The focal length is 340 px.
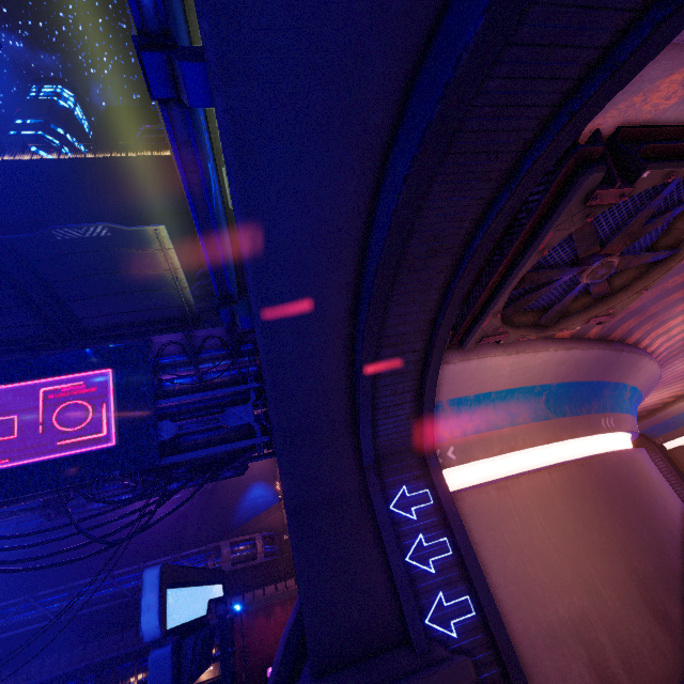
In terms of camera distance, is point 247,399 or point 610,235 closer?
point 610,235

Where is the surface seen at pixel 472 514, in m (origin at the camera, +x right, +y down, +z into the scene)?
(4.34, 5.73, 11.34)

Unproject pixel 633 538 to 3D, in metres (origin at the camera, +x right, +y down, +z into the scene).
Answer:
(10.72, 7.22, 12.59)

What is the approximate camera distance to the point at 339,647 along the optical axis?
8.65 meters

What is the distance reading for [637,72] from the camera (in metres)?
4.18

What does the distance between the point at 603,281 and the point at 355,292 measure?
7.13 metres

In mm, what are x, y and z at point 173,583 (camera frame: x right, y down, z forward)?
(-2694, 3857, 5473)

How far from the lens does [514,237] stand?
24.2ft

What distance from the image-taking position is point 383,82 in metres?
4.44

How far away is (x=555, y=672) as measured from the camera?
9305mm

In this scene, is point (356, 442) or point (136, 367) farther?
point (136, 367)

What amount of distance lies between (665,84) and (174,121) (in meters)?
7.93

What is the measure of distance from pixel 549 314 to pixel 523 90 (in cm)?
725

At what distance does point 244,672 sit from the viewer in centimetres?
2439

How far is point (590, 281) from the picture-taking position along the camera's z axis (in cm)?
863

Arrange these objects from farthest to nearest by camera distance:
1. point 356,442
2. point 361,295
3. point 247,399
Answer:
point 247,399, point 356,442, point 361,295

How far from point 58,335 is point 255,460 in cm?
820

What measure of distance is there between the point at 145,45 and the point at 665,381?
37.6 metres

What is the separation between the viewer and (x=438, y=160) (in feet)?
16.0

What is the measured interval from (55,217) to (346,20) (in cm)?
8098

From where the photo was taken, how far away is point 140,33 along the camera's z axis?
169 inches

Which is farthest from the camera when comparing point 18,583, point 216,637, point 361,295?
point 18,583

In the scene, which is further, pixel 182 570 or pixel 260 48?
pixel 182 570
